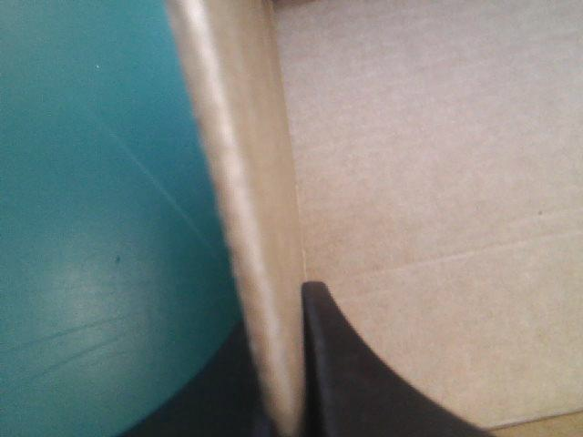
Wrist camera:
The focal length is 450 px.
Camera distance of point x=452, y=169? Use inches. Answer in JSON.
Answer: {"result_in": 6.6}
Of point x=265, y=411 and point x=306, y=398, is the latter farther from the camera? Answer in JSON.
Answer: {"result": true}
i need the depth for point x=270, y=401
Use inches. Answer in JSON.
Answer: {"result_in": 2.7}
Distance of point x=569, y=233 from the lens? Use inches. Answer in JSON.
Answer: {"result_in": 6.7}
Could you estimate how far point x=261, y=313 is from the camera? Use inches. Answer in JSON.
Answer: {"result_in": 3.4}
Where along the depth axis is point x=381, y=236, counting from the camera? Use inches. Answer in JSON.
Answer: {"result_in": 6.7}
I'm wondering how far point x=270, y=401 is from point x=452, y=169. Use inches. Answer in JSON.
Answer: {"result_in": 4.9}
